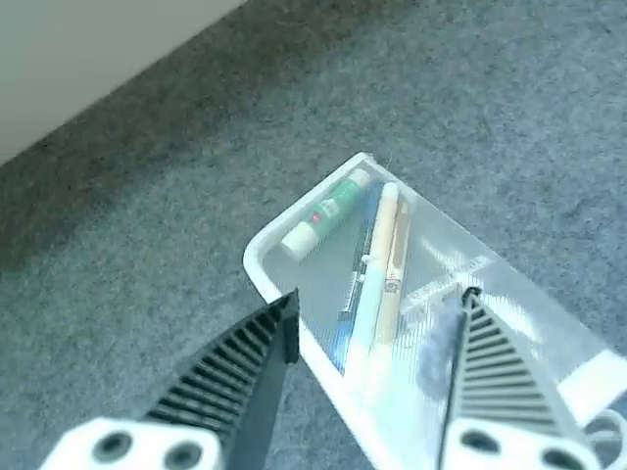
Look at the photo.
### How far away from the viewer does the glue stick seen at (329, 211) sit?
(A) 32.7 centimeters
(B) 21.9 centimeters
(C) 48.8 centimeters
A

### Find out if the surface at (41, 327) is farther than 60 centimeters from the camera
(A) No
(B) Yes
A

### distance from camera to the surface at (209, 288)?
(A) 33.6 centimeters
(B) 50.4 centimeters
A

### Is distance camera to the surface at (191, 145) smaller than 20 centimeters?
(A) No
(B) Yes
A

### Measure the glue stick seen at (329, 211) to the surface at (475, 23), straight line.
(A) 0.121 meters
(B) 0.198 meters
B

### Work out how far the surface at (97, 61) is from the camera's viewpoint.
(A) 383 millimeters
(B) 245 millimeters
A

